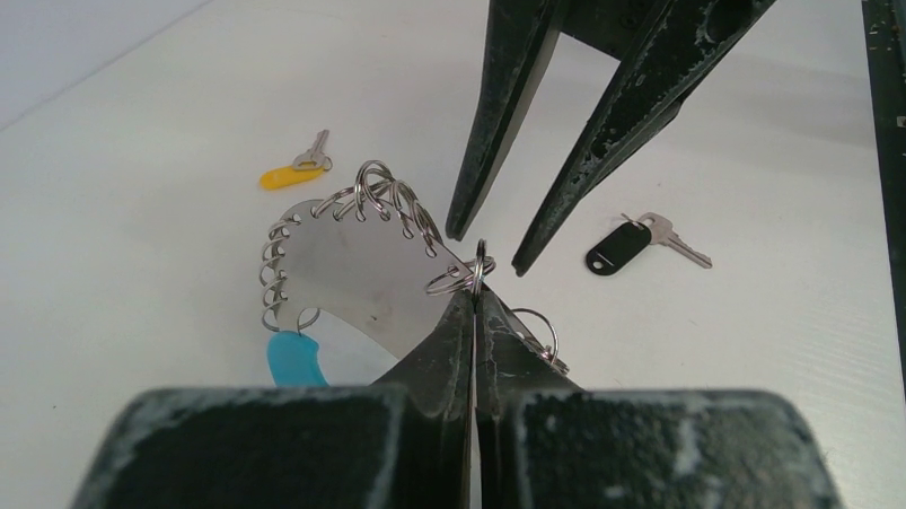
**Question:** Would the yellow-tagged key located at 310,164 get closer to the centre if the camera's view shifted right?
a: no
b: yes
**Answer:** a

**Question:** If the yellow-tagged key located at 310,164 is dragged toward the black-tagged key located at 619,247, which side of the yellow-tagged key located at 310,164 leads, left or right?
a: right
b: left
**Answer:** a

